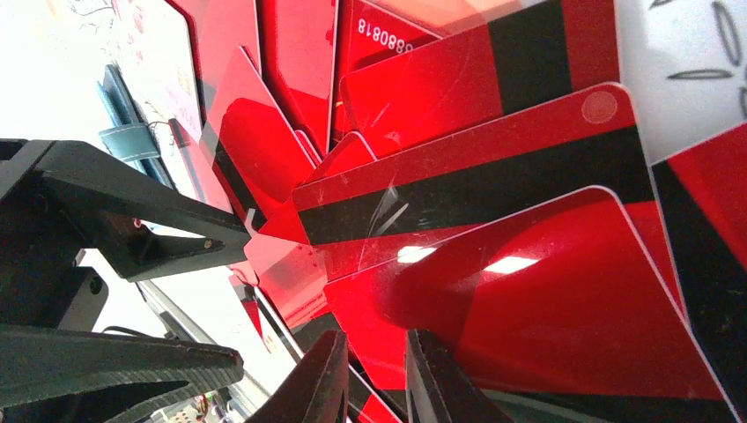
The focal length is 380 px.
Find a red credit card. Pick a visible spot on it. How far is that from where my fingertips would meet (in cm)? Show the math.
Where the fingertips would meet: at (382, 349), depth ≈ 9.5 cm
Red credit card: at (537, 55), depth ≈ 5.6 cm
Forward = object depth − fingertip depth = 5.6 − 9.5 = -3.9 cm
Right of the fingertips ≈ 2.2 cm
Down from the fingertips ≈ -5.8 cm
Distance = √(forward² + right² + down²) = √((-3.9)² + 2.2² + (-5.8)²) = 7.3 cm
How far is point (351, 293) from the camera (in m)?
0.108
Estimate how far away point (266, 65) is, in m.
0.104
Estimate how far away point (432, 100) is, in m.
0.070
